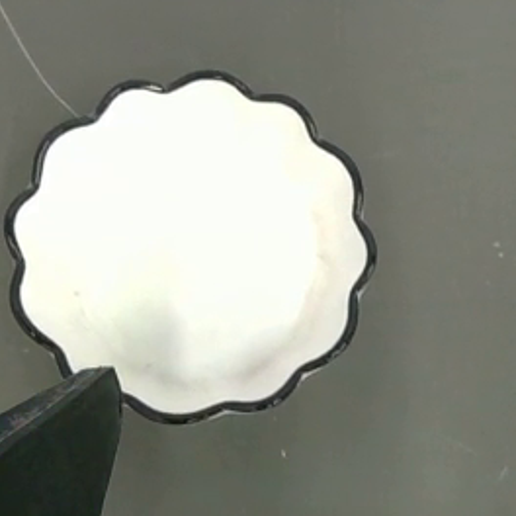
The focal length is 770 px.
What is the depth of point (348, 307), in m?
0.297
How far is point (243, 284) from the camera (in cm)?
32.3
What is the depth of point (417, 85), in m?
0.371
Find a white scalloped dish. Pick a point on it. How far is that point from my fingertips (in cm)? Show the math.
Where the fingertips would meet: at (335, 387), depth ~ 14.9 cm
White scalloped dish: at (192, 243), depth ~ 32.5 cm
Ahead = object depth - fingertip depth = 32.5 - 14.9 = 17.6 cm
Right of the fingertips ~ -6.0 cm
Down from the fingertips ~ -3.8 cm
Distance = sqrt(ahead**2 + right**2 + down**2) = sqrt(17.6**2 + (-6.0)**2 + (-3.8)**2) = 19.0 cm
